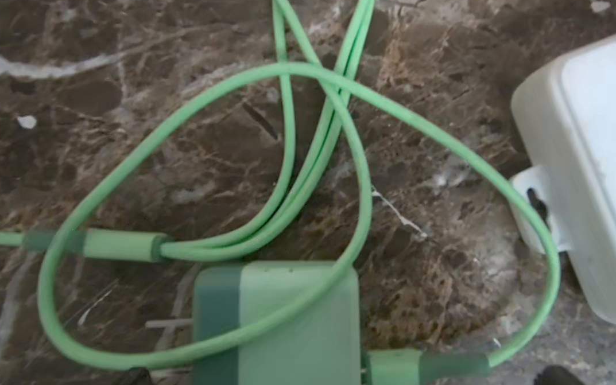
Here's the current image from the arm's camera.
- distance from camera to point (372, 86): 13.3cm
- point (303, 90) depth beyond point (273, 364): 3.0cm
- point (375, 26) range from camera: 13.4cm
